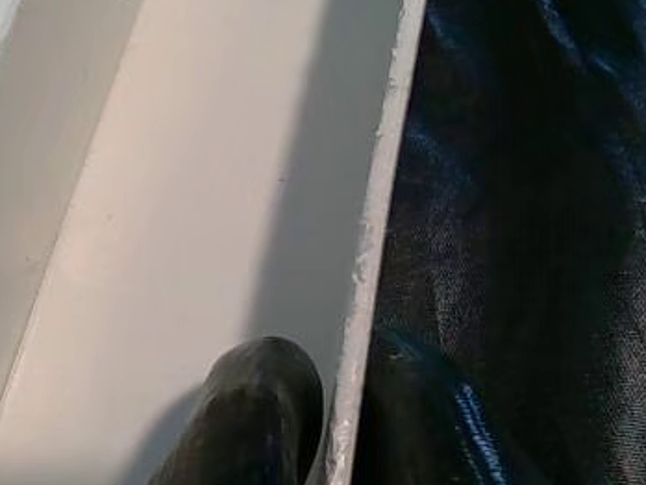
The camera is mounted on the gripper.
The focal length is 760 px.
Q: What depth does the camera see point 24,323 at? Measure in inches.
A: 5 in
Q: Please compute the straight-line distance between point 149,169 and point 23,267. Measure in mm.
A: 32 mm
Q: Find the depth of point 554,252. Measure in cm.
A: 14 cm
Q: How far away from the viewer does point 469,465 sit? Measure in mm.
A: 68 mm
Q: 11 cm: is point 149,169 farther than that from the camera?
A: yes
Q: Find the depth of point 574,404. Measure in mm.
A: 128 mm
